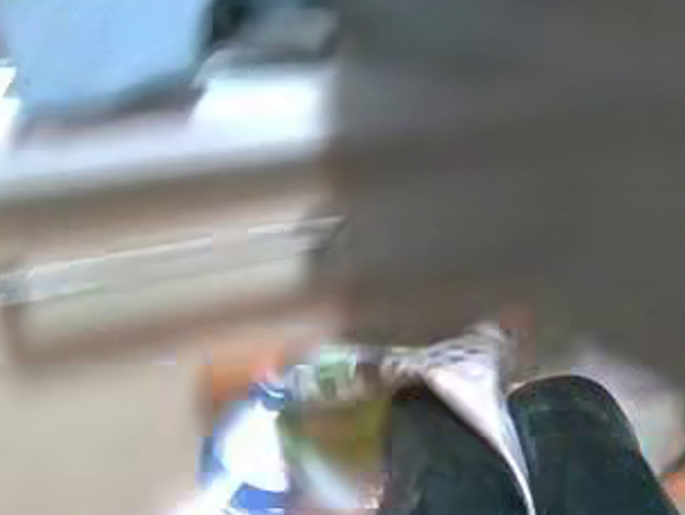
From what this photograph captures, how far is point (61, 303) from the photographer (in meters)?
0.526

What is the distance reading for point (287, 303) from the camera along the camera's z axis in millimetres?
578

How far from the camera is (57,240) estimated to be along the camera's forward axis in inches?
20.27

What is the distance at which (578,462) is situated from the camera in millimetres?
72

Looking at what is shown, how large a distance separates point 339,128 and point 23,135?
163mm

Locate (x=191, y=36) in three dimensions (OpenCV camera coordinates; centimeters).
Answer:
(-8.0, -11.7, 50.9)

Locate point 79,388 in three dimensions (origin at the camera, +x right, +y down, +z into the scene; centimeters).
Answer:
(-15.2, 7.7, 54.5)

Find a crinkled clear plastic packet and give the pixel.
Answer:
(386,384)

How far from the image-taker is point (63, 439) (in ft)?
1.805

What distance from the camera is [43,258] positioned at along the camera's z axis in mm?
515

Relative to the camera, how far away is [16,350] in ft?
1.724

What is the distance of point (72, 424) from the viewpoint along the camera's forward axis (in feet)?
1.803

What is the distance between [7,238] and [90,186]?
0.166 feet
